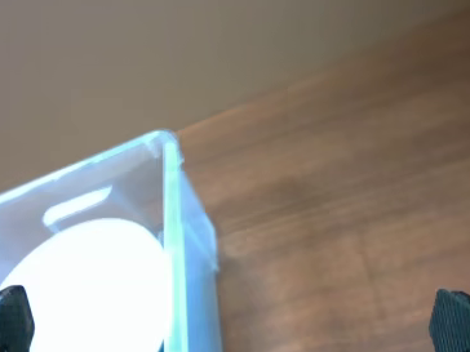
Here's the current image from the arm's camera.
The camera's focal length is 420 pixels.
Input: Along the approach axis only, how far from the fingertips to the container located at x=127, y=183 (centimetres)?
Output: 32.8 cm
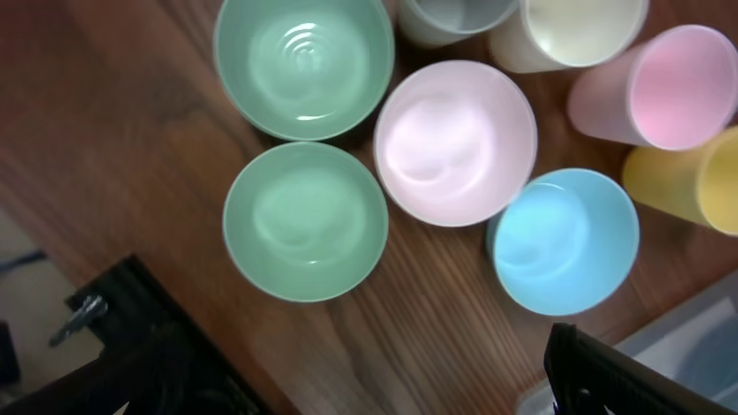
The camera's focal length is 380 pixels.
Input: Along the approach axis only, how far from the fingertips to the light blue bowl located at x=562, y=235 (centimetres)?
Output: 22.4 cm
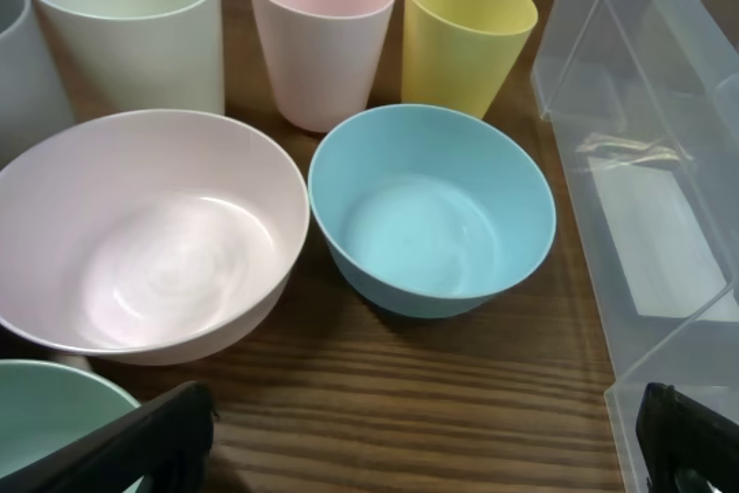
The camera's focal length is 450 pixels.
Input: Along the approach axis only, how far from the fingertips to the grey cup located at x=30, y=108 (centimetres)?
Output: 12.6 cm
